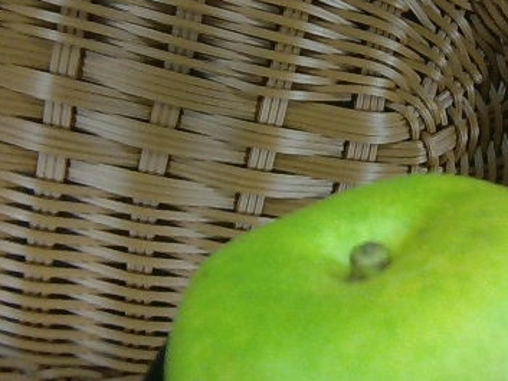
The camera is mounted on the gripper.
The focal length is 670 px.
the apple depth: 12 cm
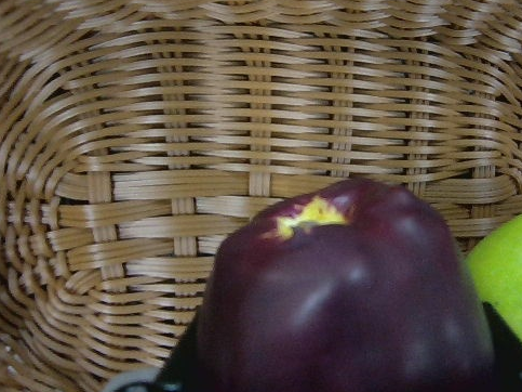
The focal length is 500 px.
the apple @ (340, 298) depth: 11 cm
